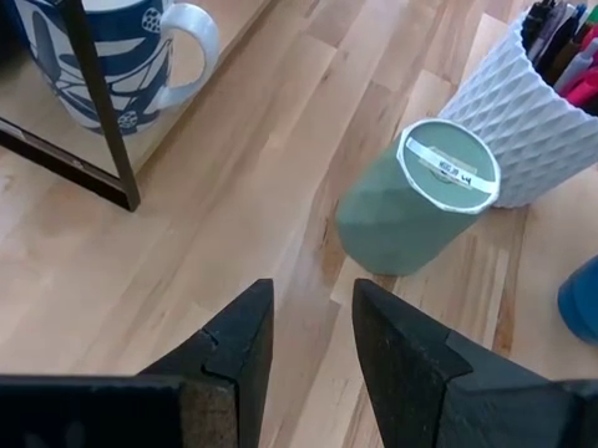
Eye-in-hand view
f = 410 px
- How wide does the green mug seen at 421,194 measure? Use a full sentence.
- The breadth of the green mug seen at 421,194 is about 7.0 cm.
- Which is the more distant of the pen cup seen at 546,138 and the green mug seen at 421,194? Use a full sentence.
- Out of the pen cup seen at 546,138 and the green mug seen at 421,194, the one further from the camera is the pen cup.
